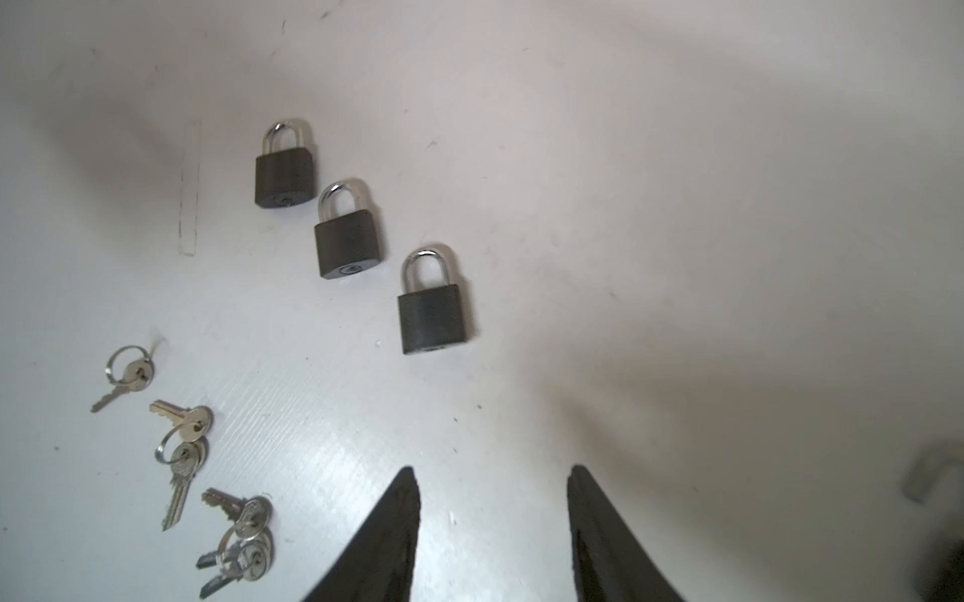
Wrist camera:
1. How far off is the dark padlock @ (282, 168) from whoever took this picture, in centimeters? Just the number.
19.5
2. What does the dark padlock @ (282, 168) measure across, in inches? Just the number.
1.3
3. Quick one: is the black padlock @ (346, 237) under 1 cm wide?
No
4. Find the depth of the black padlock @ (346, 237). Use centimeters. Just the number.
18.1
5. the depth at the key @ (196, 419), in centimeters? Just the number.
18.1
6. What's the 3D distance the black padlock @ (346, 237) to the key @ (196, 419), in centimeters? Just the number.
12.2
